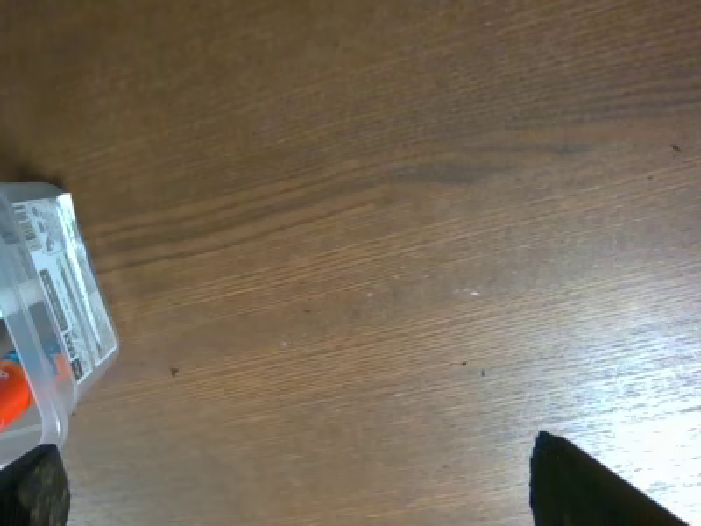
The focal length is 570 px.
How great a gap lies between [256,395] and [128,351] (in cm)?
8.0

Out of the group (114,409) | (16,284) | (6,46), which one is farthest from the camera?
(114,409)

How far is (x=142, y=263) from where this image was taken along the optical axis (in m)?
0.312

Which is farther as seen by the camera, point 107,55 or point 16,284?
point 107,55

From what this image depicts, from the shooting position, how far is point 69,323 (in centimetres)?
26.4

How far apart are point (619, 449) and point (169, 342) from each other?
0.854ft

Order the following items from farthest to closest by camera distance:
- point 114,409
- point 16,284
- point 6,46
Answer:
1. point 114,409
2. point 6,46
3. point 16,284

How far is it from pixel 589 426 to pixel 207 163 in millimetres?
255

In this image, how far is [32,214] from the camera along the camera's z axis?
260 millimetres

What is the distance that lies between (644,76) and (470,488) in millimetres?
237

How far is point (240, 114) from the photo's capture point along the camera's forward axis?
29.7 centimetres

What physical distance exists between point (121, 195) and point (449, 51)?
0.189 metres

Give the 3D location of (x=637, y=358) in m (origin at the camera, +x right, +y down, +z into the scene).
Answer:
(0.151, 0.051, 0.325)

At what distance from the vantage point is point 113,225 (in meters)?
0.308

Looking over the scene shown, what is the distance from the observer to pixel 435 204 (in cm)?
30.8

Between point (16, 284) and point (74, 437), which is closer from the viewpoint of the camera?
point (16, 284)

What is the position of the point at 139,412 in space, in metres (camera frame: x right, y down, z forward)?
(-0.128, 0.091, 0.329)

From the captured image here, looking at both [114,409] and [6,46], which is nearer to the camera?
[6,46]

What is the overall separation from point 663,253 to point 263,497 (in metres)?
0.259

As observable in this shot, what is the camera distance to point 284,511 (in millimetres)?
342

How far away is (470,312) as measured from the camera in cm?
31.9

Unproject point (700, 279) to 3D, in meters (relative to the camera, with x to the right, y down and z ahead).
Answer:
(0.178, 0.009, 0.317)

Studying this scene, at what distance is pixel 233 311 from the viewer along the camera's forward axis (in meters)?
0.318
